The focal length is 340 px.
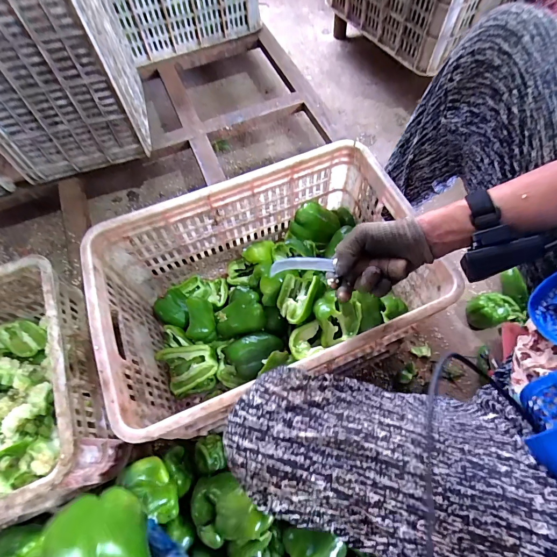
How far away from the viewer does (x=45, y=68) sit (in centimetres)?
60.8

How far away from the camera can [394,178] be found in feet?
1.953

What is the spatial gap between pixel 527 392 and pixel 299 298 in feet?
1.290

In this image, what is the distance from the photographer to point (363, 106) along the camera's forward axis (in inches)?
42.68

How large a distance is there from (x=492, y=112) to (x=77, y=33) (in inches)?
25.98

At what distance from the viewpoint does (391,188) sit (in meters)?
0.574

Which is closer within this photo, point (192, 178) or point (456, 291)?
point (456, 291)

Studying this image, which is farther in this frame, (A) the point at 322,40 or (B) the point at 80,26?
(A) the point at 322,40

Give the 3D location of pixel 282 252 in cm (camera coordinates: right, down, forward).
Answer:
(0.9, -5.6, 71.8)

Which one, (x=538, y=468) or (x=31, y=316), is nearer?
(x=538, y=468)

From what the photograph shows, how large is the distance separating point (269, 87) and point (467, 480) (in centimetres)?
114.8

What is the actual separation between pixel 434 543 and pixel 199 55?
121.0cm

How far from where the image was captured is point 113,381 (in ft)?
1.478

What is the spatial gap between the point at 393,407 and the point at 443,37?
3.337ft

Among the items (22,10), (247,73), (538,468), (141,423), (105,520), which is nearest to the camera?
(538,468)

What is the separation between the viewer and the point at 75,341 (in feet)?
1.826

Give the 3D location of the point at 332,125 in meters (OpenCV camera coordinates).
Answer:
(0.143, -0.404, 0.892)

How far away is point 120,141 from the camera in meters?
0.770

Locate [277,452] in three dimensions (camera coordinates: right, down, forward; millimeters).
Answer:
(-1, 126, 244)

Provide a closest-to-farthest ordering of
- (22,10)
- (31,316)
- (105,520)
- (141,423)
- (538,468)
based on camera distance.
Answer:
(538,468) < (105,520) < (141,423) < (22,10) < (31,316)

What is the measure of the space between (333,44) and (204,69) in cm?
48.4

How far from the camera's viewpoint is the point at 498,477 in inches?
10.12

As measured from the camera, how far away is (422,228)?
0.388 m
